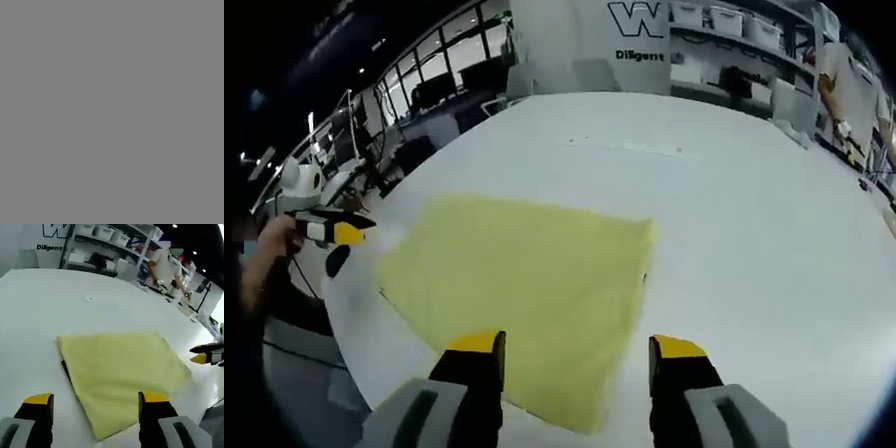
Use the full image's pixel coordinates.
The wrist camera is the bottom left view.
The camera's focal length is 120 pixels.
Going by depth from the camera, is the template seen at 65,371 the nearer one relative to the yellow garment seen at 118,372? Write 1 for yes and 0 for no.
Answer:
1
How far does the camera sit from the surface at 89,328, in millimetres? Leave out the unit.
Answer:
320
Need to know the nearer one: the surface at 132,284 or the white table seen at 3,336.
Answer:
white table seen at 3,336
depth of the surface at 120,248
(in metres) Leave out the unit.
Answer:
1.914
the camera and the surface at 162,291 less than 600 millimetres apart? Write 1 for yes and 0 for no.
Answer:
0
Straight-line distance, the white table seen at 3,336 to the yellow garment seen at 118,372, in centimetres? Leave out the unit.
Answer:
27.6
